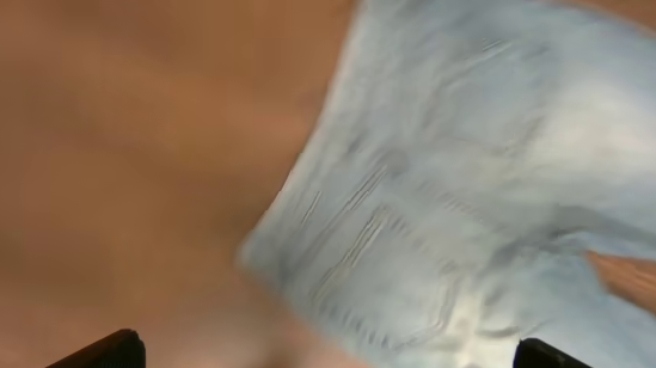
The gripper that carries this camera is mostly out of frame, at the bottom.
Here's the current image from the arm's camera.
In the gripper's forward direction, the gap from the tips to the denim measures 336 millimetres.
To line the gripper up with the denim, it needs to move 190 millimetres right.
